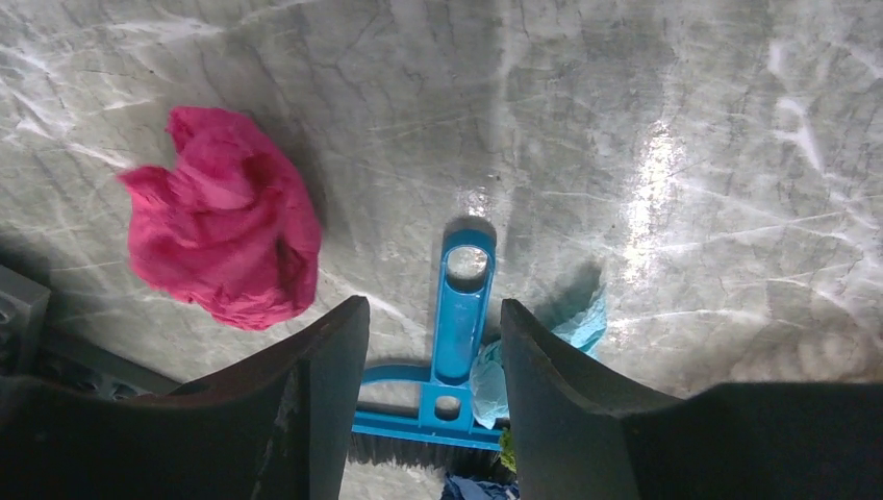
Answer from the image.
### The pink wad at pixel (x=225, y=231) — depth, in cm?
12.4 cm

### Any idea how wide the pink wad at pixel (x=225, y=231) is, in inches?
2.3 in

